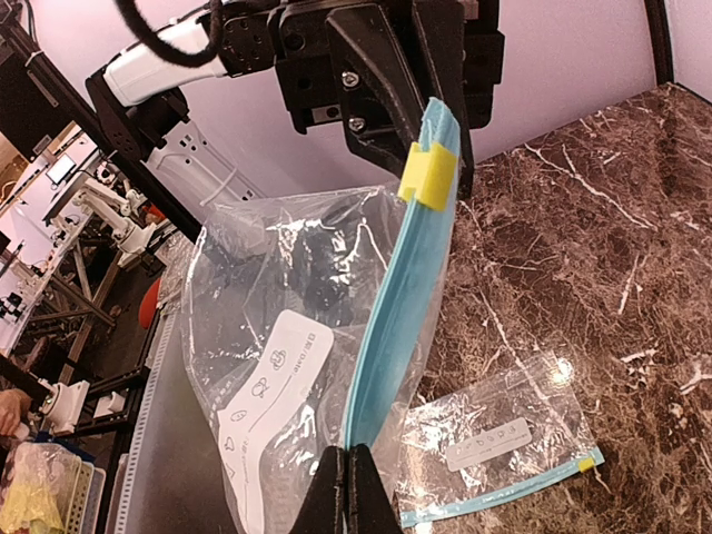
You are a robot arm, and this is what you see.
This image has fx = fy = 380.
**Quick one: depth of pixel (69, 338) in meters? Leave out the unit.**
2.835

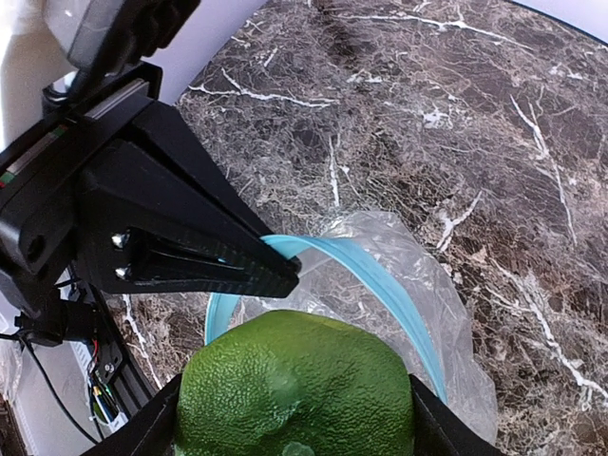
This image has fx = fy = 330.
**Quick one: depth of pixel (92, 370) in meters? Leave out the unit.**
0.410

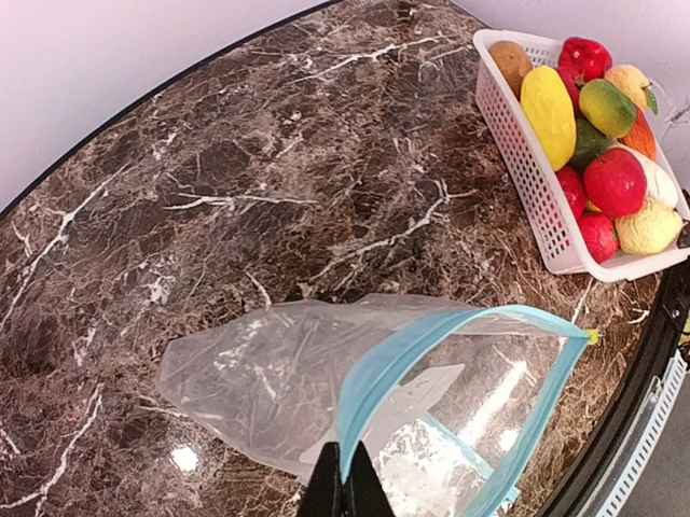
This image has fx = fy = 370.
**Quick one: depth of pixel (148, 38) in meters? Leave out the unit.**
0.383

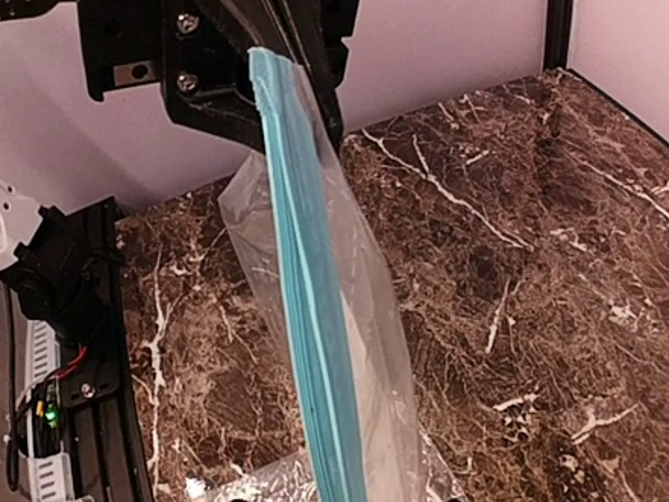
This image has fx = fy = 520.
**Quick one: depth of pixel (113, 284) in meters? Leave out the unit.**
0.566

